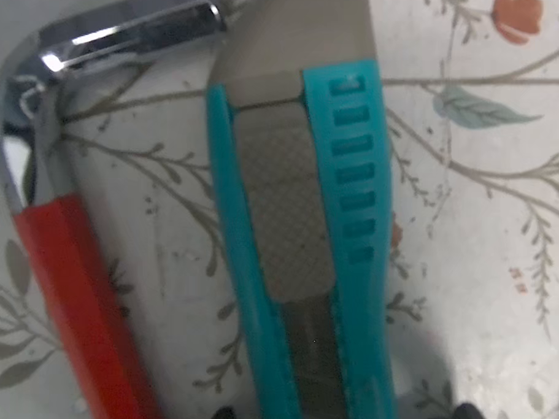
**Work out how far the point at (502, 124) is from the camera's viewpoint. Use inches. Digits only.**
3.3

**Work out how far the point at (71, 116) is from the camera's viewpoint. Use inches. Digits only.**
3.7

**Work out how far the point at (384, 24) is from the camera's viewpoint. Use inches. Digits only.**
3.3

